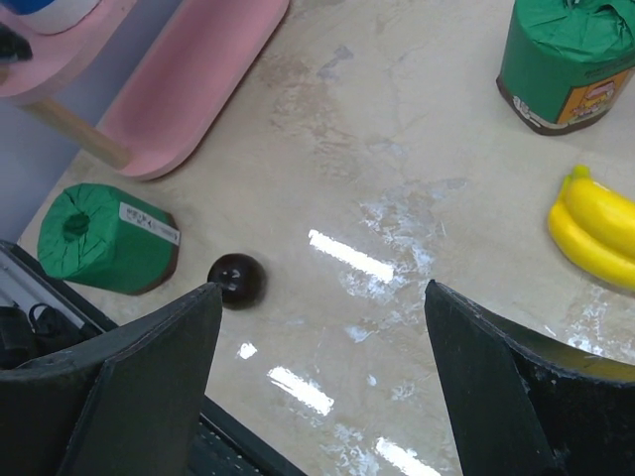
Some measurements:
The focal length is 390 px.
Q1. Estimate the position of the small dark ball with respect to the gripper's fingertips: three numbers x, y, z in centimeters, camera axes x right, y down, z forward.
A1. (-8.5, 1.6, 25.4)

